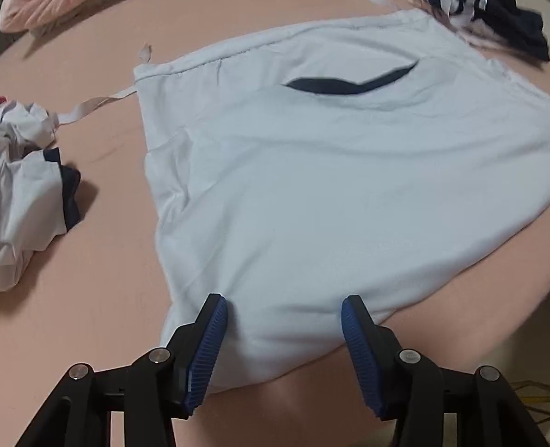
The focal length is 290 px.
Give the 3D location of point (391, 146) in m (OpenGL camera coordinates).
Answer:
(0.076, 0.050, -0.170)

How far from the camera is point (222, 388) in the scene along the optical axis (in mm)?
123

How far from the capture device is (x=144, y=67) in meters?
0.265

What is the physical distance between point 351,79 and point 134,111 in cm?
20.5

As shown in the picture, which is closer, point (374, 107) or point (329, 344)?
point (329, 344)

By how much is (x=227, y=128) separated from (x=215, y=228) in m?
0.083

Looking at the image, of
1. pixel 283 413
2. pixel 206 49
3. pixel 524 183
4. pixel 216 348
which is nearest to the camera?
pixel 216 348

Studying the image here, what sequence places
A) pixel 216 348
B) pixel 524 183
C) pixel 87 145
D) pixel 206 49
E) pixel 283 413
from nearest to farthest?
pixel 216 348, pixel 283 413, pixel 524 183, pixel 87 145, pixel 206 49

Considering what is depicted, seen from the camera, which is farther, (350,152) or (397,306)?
(350,152)

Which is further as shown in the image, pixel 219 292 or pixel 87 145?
pixel 87 145

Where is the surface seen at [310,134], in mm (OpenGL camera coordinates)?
(23, 59, -180)

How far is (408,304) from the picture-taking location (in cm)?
13.8

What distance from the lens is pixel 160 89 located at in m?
0.245

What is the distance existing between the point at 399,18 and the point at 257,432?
464 mm

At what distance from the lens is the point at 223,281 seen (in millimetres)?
135

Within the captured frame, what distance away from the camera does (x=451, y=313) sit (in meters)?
0.135

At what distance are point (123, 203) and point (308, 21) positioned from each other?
0.303 m

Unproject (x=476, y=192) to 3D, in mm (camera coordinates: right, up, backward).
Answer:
(130, 21, -150)

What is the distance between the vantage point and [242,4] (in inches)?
13.18

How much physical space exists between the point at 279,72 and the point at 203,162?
12.6 centimetres

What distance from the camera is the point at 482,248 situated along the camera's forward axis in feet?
0.452

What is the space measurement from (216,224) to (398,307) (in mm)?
107

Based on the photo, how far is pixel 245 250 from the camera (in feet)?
0.461
